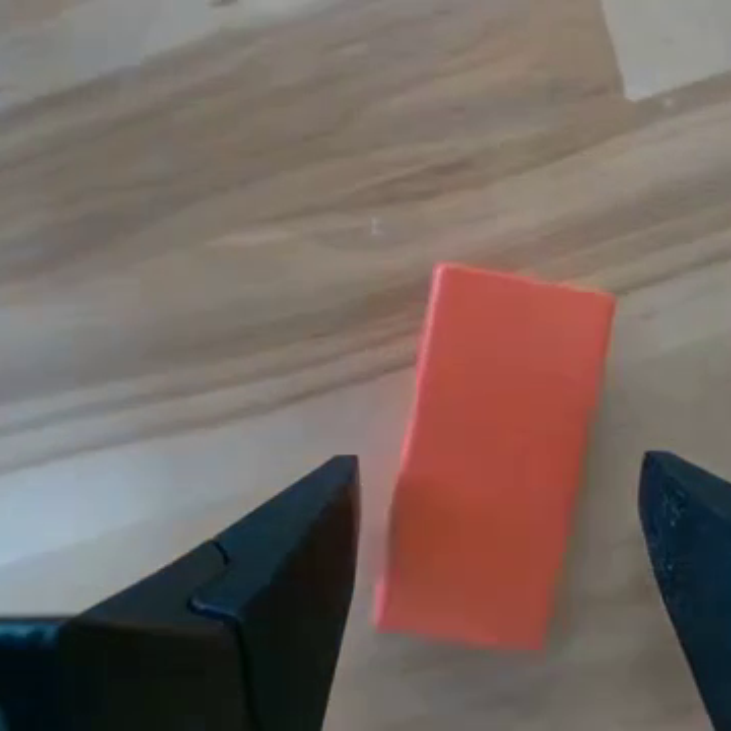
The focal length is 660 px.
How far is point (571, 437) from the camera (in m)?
0.101
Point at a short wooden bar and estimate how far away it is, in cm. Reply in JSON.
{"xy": [492, 457], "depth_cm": 10.1}
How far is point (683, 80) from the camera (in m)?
0.115
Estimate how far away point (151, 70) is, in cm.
11.4
